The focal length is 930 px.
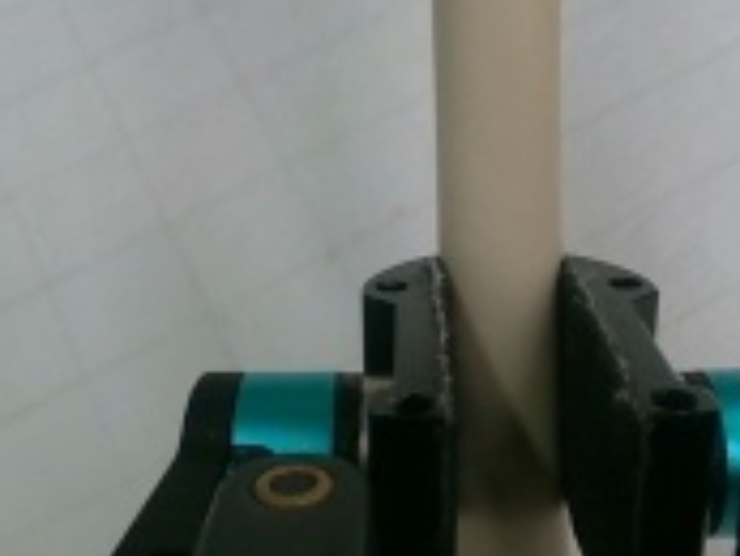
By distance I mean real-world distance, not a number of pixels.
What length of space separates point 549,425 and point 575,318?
0.018 m

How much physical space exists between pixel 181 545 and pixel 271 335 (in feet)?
0.281

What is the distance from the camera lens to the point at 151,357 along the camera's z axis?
160mm

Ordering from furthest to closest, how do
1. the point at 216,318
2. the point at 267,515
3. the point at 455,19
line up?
1. the point at 216,318
2. the point at 455,19
3. the point at 267,515

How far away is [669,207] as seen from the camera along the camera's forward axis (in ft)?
0.518

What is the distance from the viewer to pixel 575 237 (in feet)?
0.519

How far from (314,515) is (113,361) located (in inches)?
4.07

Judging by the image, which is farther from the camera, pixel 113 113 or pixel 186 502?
pixel 113 113

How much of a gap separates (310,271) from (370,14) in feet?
0.174

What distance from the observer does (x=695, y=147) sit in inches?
6.38

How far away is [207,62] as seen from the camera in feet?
0.593

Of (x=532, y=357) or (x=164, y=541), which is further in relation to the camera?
(x=532, y=357)

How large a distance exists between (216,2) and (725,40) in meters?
0.097

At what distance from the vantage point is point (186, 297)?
0.164m

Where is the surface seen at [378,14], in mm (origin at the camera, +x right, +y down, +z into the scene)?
(2, -50, 179)

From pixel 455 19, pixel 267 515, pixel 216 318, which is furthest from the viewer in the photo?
pixel 216 318

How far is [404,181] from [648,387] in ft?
0.312

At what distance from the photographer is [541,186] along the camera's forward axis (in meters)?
0.100

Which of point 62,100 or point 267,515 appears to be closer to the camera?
point 267,515

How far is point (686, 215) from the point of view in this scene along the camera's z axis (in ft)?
0.516

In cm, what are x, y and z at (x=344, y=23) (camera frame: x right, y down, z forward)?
(-0.5, -4.9, 17.9)

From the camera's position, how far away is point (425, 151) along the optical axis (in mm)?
168

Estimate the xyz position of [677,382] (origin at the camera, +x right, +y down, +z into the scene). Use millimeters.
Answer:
(26, 9, 78)
